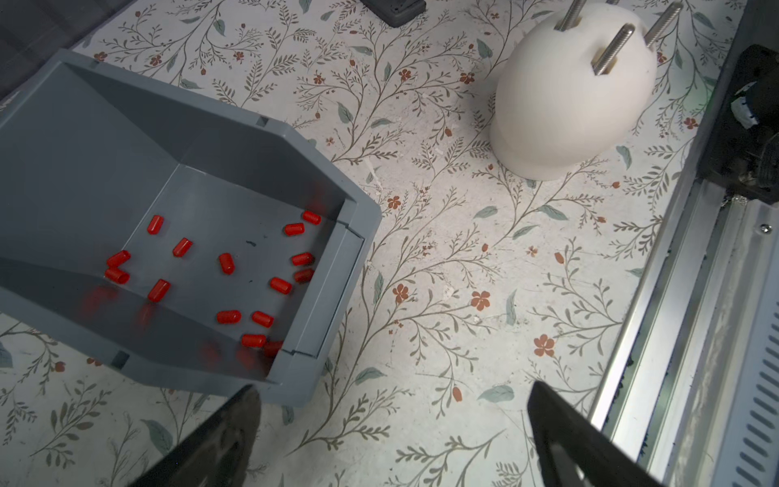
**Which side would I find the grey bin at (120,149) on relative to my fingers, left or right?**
Left.

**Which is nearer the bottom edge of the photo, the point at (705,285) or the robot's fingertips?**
The robot's fingertips.

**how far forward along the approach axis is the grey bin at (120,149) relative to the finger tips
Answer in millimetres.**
179 mm.

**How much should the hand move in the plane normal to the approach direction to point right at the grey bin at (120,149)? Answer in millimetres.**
230 mm left / 50 mm up.

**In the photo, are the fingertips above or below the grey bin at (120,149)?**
Below.

